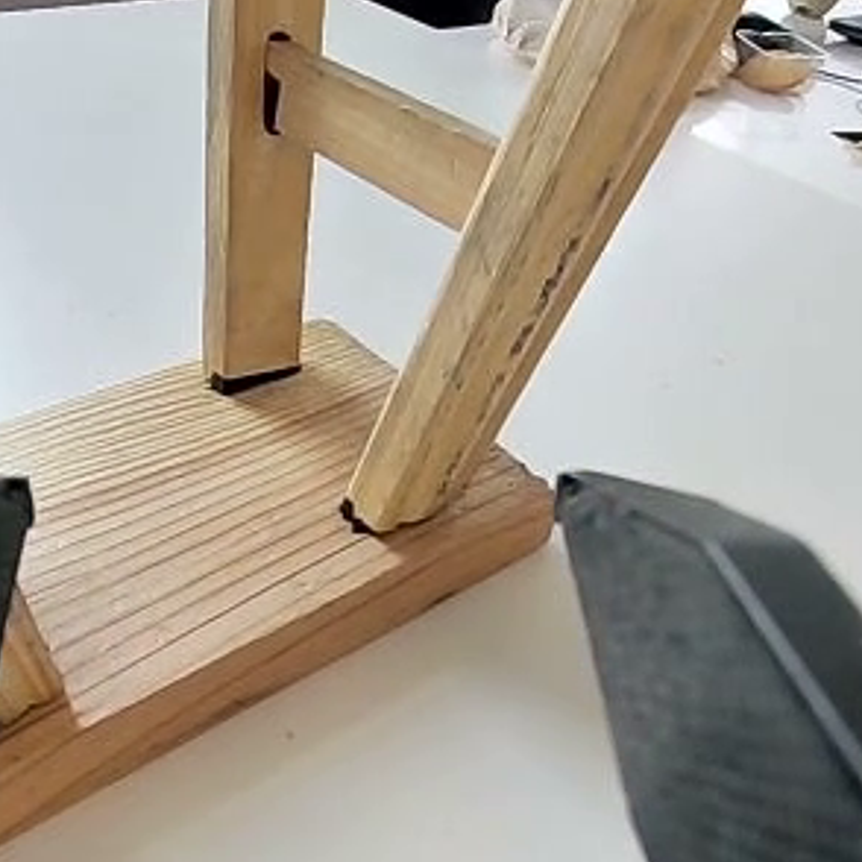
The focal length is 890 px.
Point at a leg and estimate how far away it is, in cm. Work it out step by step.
Location: (599, 92)
Endpoints: (543, 57), (669, 125)
Span in pixels = sqrt((669 - 543)^2 + (125 - 57)^2) = 143 px
True span: about 2.7 cm
Depth = focal length * true span / span in pixels = 890 * 2.7 / 143 = 16.8 cm
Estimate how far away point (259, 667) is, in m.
0.227
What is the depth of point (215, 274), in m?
0.289
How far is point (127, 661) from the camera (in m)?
0.213
